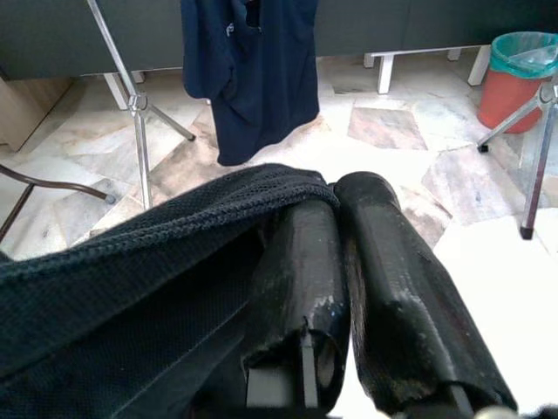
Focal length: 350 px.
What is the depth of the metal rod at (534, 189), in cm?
88.4
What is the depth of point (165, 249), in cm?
6.8
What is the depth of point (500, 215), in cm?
98.9
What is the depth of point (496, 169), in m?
1.11
